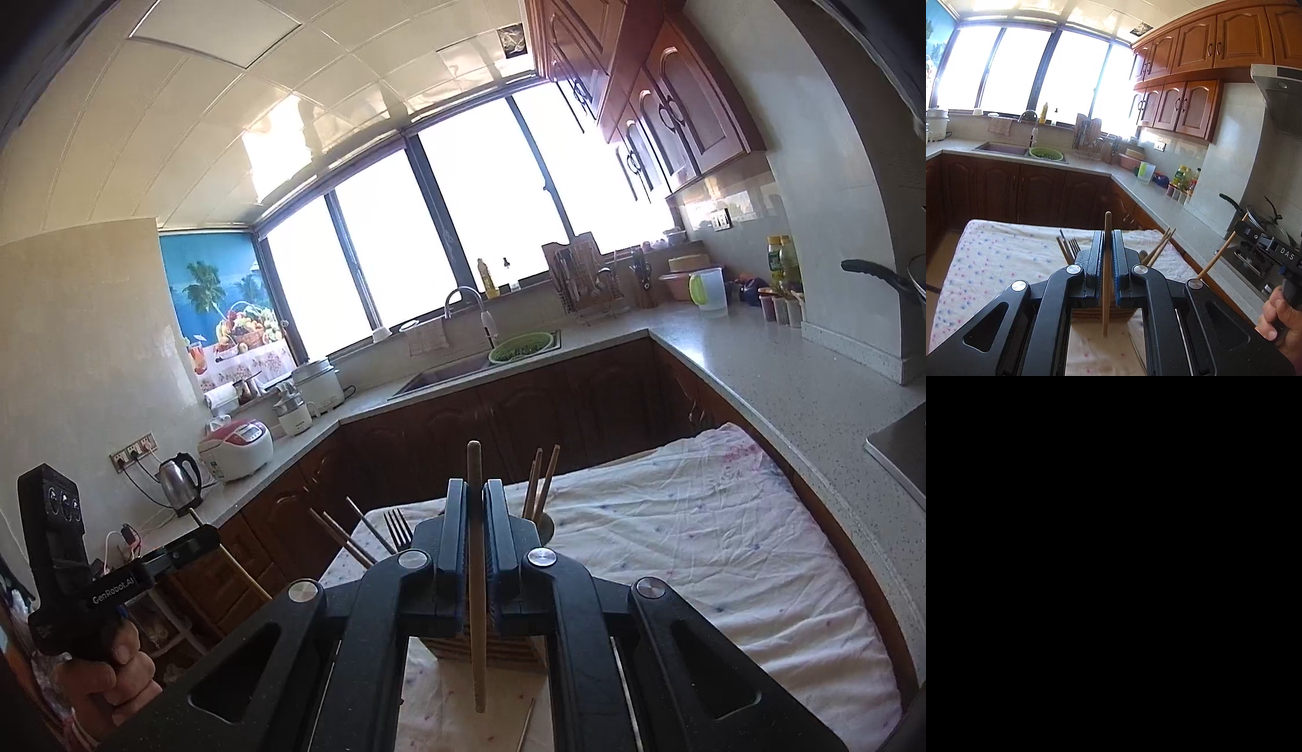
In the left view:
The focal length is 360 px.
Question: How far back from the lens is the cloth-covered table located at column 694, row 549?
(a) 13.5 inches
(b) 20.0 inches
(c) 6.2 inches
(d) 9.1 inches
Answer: (a) 13.5 inches

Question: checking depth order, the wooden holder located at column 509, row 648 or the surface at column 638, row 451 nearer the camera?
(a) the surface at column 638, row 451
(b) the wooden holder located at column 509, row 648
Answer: (b) the wooden holder located at column 509, row 648

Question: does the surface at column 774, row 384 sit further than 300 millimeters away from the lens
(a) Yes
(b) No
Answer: (a) Yes

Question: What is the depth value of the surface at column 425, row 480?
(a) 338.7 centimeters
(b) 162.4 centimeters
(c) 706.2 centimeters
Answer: (b) 162.4 centimeters

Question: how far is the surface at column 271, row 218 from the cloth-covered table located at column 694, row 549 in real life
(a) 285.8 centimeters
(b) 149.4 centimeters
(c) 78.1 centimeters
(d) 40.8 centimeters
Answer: (a) 285.8 centimeters

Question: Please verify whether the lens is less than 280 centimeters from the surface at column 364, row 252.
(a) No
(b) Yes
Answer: (b) Yes

